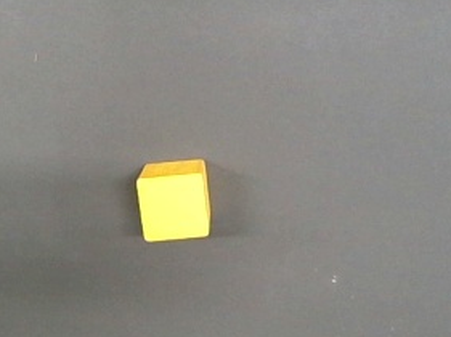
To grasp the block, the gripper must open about 51 mm.
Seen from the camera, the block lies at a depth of 469 mm.
